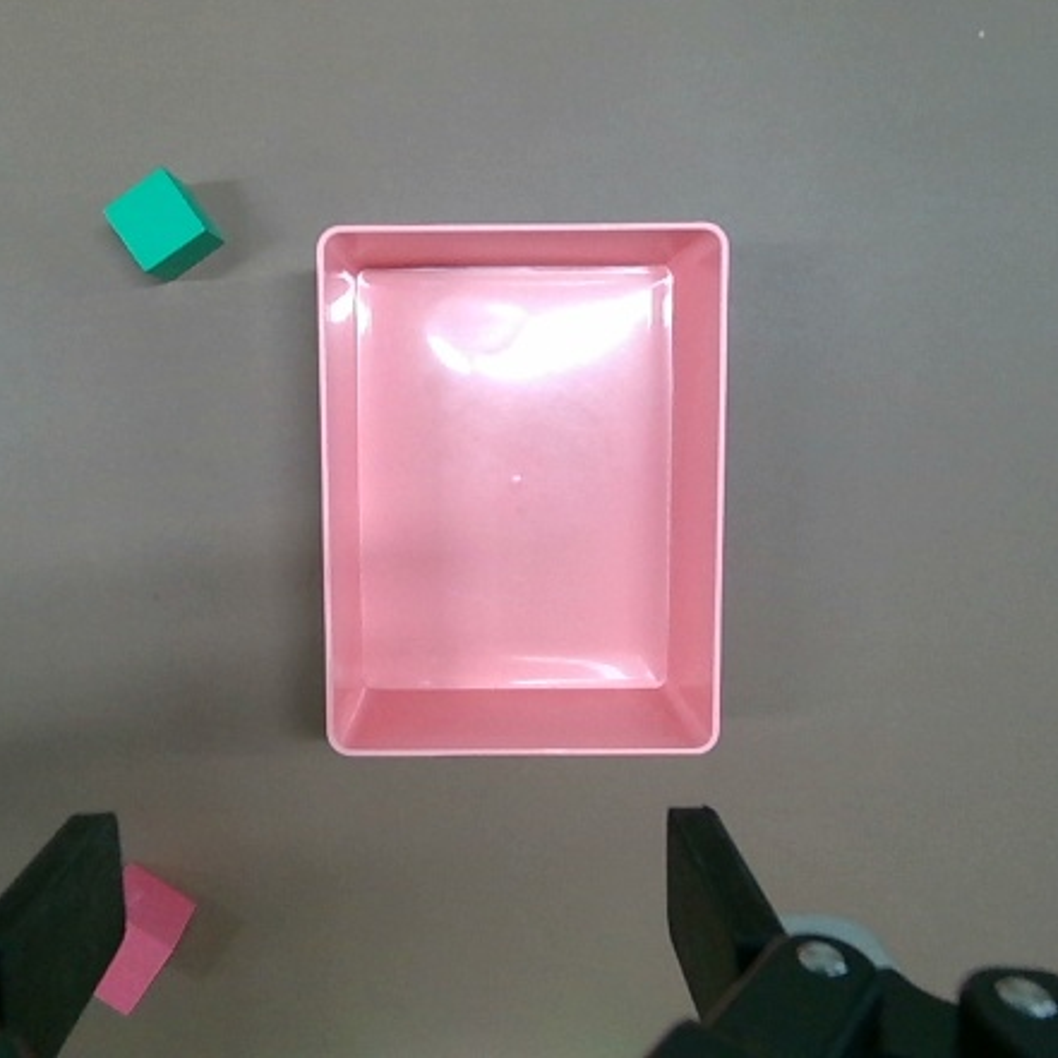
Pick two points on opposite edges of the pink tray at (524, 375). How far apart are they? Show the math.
Physical size ≈ 32.4 cm
Edge pixels: (522, 227), (526, 753)
Size in pixels = √((526 - 522)² + (753 - 227)²) = 526 px
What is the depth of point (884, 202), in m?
0.626
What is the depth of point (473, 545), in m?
0.656
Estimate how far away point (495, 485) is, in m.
0.651
